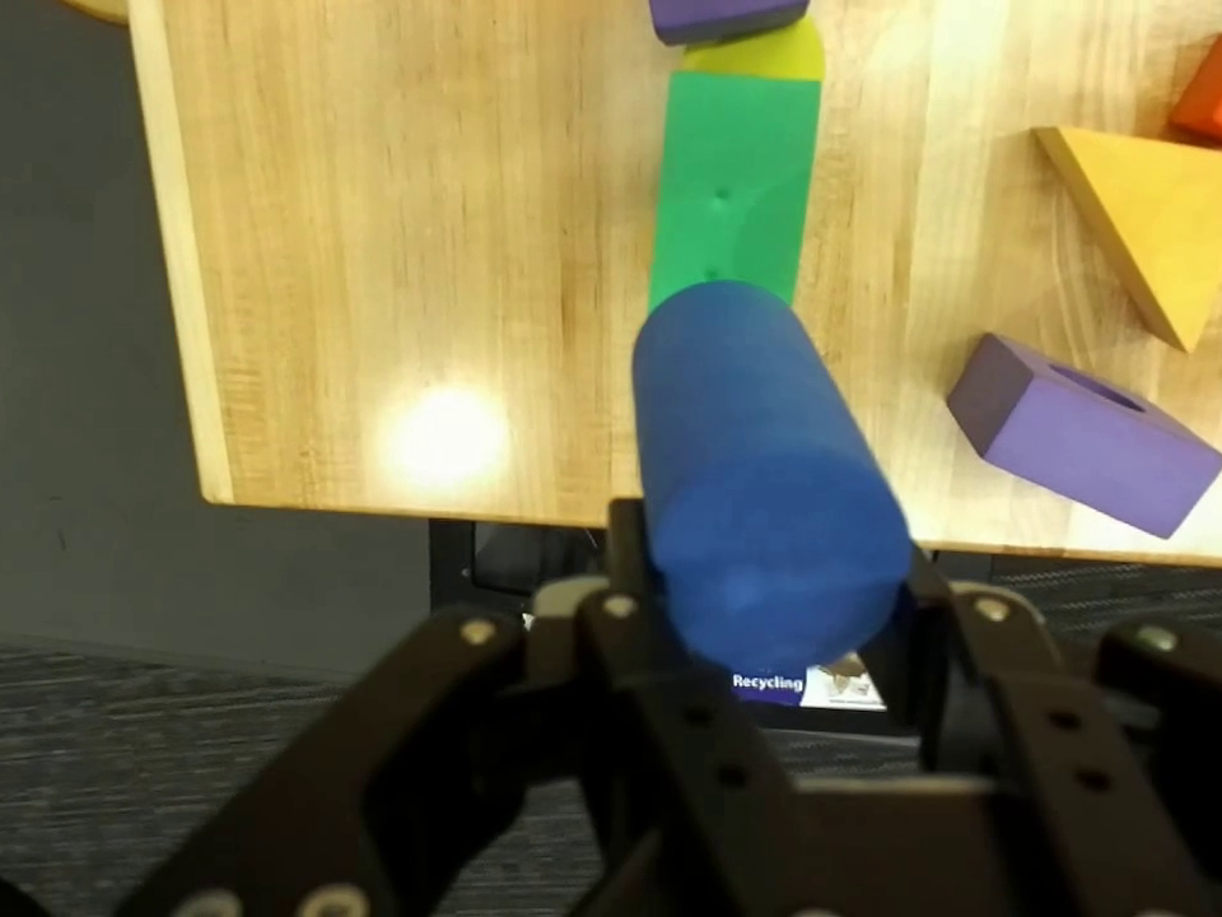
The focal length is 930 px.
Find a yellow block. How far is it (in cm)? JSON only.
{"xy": [773, 59], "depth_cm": 24.8}
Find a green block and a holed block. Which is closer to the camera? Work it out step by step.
Green block: pixel (730, 192), depth ≈ 23.2 cm
Holed block: pixel (1091, 438), depth ≈ 34.0 cm
Depths: 23.2 < 34.0
Closer to the camera: green block
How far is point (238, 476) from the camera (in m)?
0.51
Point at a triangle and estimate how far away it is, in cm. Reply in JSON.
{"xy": [1161, 223], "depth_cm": 34.8}
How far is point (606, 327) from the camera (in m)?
0.44
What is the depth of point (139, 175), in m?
1.57
